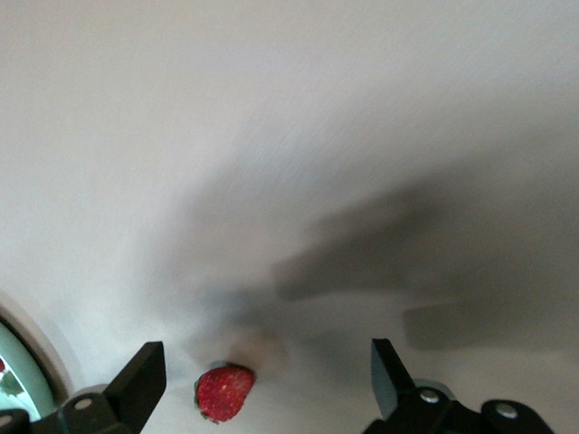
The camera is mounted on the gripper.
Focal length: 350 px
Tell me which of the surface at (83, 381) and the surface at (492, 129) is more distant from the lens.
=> the surface at (83, 381)
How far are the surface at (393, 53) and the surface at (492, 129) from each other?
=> about 4.0 cm
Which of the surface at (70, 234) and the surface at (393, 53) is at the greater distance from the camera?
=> the surface at (70, 234)
